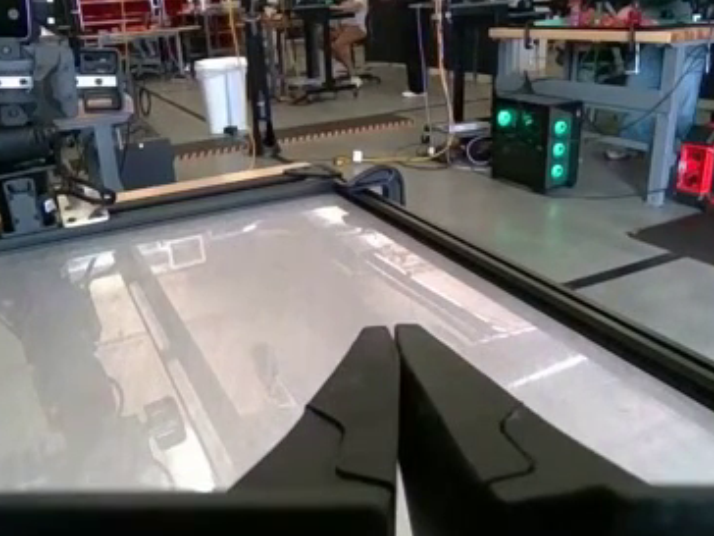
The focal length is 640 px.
Operator: For this image, determine the depth of the spot at pixel <297, 273>. Measure in m.
Robot: About 0.60 meters.
Operator: camera to the spot at pixel <520, 6> distance pls
Measure in m.
Robot: About 4.02 meters.
Operator: In this picture, how far from the camera is the spot at pixel <512, 93> (m)?
Robot: About 3.83 meters.
Operator: does the spot at pixel <601, 199> sit further than 2 meters away from the lens
Robot: Yes.
Operator: What is the distance between the spot at pixel <601, 199> and the spot at pixel <297, 273>, measured point to point (m)?
Robot: About 3.13 meters.
Operator: Along the viewing direction, how far away is the spot at pixel <456, 28> (m)?
Robot: About 4.28 meters.
Operator: how far away is the spot at pixel <565, 389> from the camera in this shot
Measure in m.
Robot: About 0.41 meters.
Operator: Find the distance between the spot at pixel <665, 2> and the camera. Measure in m.
Robot: About 3.26 meters.
